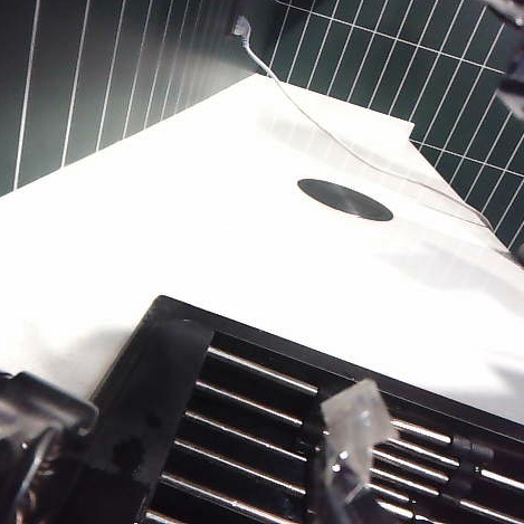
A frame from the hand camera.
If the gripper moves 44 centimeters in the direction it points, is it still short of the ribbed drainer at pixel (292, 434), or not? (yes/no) No
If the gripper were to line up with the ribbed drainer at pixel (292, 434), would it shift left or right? Right
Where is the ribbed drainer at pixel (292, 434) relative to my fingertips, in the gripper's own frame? Right by 6.8 centimeters; down by 22.5 centimeters; forward by 20.8 centimeters
